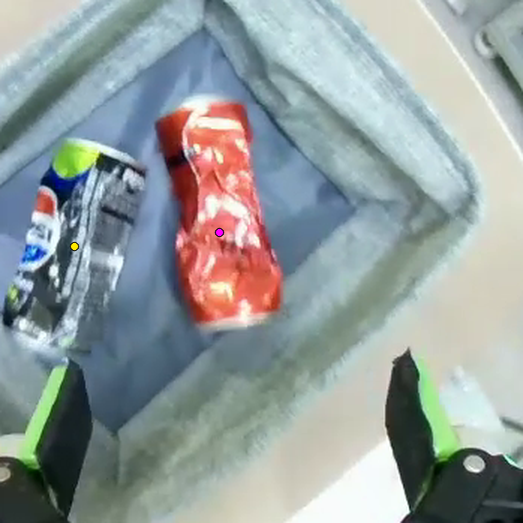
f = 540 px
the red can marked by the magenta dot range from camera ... 289 mm
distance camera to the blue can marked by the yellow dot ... 268 mm
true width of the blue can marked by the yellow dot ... 55 mm
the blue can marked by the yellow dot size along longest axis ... 113 mm
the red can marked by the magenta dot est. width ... 45 mm
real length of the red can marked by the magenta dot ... 122 mm
